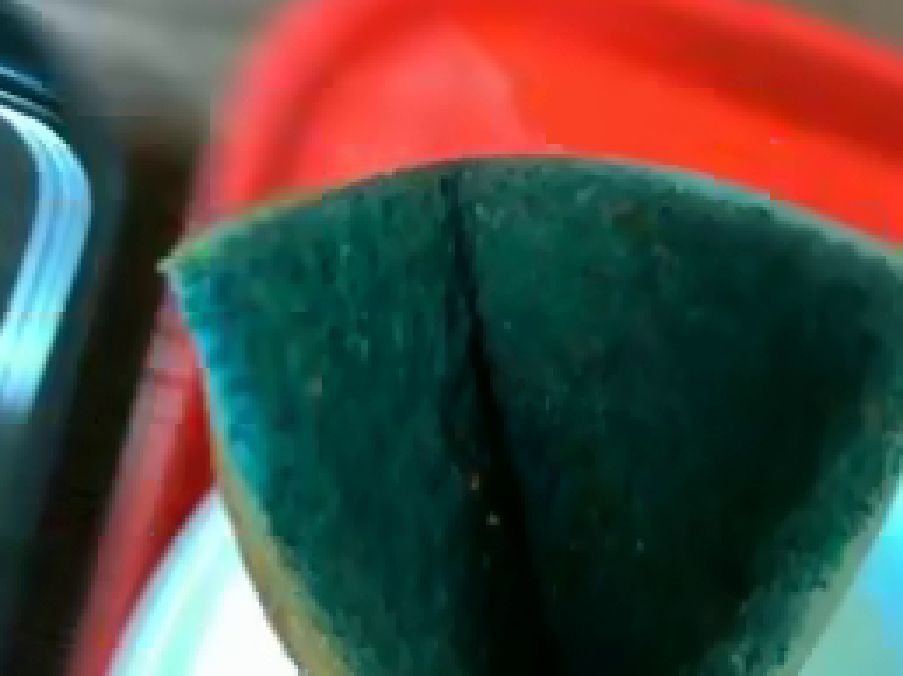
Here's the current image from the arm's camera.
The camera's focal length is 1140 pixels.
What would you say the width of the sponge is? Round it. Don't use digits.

Five centimetres.

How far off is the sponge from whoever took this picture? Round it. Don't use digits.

Eight centimetres.

